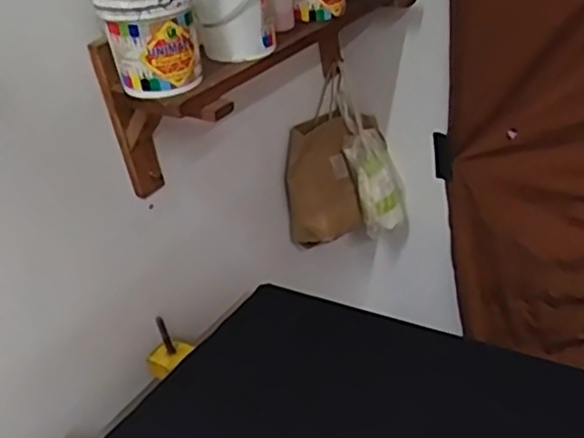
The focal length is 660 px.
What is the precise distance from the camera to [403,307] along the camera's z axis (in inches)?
58.34

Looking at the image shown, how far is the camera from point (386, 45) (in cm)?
132.0

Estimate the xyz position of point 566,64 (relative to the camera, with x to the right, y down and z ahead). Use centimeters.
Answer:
(41.2, -23.2, 97.3)

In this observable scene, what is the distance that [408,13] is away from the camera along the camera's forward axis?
1249 mm

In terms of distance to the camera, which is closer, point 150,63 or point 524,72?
point 150,63

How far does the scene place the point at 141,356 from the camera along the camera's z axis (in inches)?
46.40

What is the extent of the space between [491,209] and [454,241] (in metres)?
0.172

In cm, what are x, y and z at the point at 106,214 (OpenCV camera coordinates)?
(-29.8, -0.7, 108.9)

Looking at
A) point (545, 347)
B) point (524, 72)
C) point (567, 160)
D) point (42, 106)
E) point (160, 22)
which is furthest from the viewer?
point (545, 347)

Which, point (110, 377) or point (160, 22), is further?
point (110, 377)

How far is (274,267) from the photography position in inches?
53.74

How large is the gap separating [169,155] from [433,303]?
719mm

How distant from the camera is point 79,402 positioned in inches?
44.77

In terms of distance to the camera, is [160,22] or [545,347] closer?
[160,22]

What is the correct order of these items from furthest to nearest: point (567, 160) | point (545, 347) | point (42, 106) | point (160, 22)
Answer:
point (545, 347)
point (567, 160)
point (42, 106)
point (160, 22)

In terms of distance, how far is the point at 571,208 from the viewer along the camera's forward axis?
117.8cm

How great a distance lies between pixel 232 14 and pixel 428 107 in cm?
58.7

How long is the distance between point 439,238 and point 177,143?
66.7cm

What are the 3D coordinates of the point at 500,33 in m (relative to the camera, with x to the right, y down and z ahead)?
(0.326, -0.291, 1.020)

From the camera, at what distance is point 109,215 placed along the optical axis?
109.1 centimetres

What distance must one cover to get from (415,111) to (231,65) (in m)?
0.581

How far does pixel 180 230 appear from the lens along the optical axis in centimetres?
119.0

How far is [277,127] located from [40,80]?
0.512 meters
